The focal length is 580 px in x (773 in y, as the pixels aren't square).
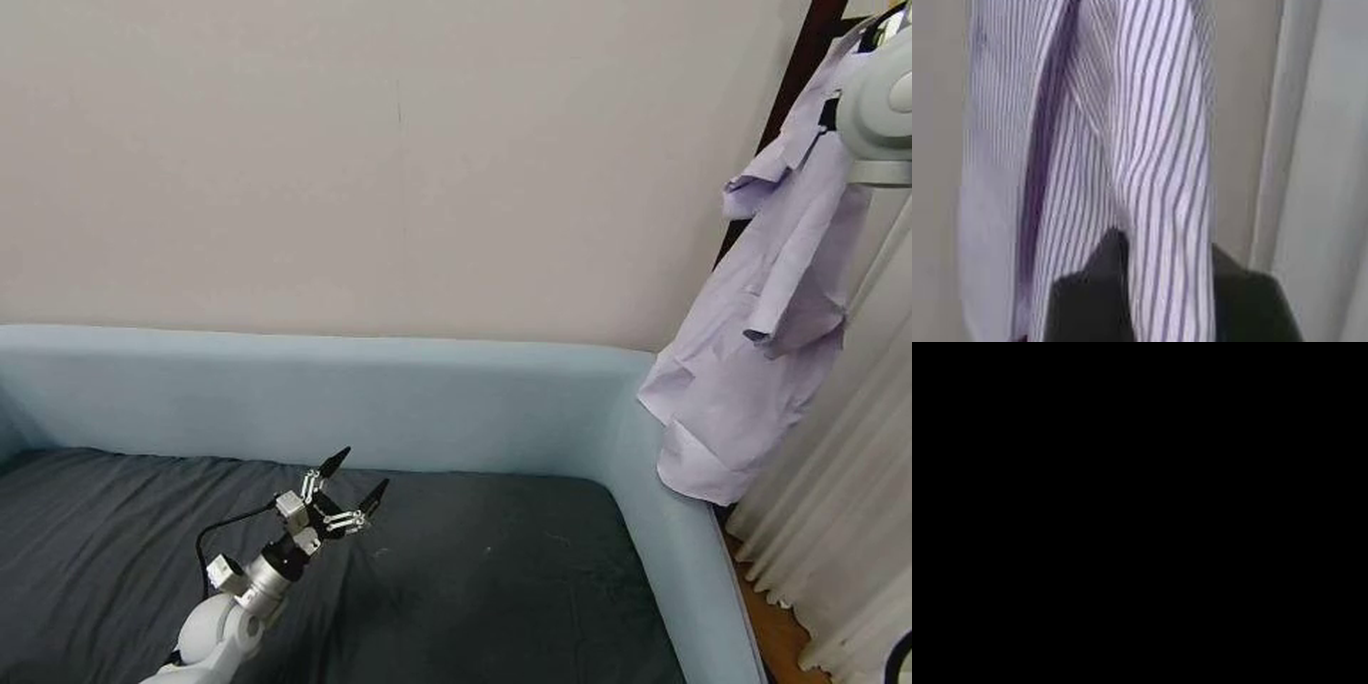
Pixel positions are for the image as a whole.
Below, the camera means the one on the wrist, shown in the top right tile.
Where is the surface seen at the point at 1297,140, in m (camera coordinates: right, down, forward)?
(0.174, -0.023, 0.663)

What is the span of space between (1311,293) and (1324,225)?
0.065 metres

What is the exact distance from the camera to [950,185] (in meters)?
0.519

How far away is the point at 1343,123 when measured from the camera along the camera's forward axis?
62.3 cm

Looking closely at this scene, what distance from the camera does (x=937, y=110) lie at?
498mm

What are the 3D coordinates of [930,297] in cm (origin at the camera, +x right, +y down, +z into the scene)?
(-20.0, 9.0, 53.2)

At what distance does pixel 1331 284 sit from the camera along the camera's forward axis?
656mm

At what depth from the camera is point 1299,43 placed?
652 millimetres

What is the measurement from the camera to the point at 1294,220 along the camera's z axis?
2.241ft

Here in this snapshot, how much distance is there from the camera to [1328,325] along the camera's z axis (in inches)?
26.22

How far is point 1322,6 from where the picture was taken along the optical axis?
0.625 m
